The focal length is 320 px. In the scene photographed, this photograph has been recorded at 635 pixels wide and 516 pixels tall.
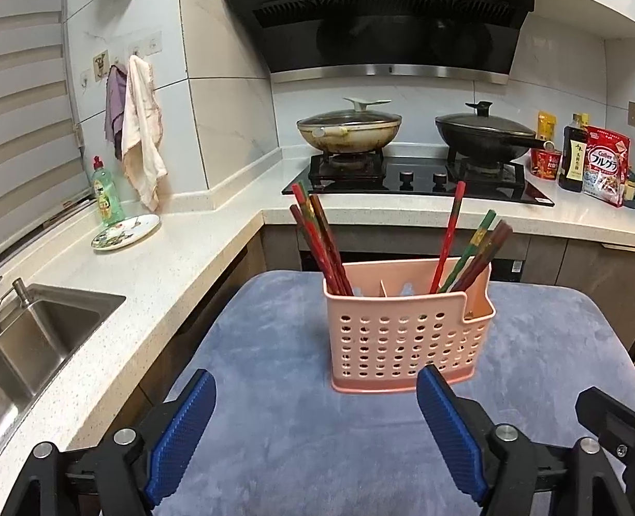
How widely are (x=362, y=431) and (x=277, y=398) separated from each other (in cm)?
11.2

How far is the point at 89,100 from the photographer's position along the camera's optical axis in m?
0.70

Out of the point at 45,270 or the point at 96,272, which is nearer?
the point at 96,272

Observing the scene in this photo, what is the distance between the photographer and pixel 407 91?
3.493ft

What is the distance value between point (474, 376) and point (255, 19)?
113.2 cm

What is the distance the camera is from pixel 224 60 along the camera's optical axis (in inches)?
31.21

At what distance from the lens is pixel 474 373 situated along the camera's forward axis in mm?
360

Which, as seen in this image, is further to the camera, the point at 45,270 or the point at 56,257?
the point at 56,257

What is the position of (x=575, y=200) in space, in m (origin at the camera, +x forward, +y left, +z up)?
(0.743, -0.805, 0.199)

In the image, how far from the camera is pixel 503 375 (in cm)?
34.8

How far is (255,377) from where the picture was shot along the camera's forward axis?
38.9 cm

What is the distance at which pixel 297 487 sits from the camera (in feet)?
0.84

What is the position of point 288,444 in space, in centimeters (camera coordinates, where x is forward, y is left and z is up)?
(30.0, 3.1, -20.0)

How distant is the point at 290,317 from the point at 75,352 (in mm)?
349

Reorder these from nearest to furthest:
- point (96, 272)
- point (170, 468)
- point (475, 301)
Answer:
point (170, 468) < point (475, 301) < point (96, 272)

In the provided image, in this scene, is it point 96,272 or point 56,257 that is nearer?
point 96,272

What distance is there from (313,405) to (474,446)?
311 mm

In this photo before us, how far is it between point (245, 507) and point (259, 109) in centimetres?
115.5

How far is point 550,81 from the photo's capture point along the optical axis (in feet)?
2.85

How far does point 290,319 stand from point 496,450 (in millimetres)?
438

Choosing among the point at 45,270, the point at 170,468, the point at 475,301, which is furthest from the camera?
the point at 45,270

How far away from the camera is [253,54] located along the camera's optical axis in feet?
3.15

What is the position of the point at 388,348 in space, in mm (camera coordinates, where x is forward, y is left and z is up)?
(318, -75, -94)
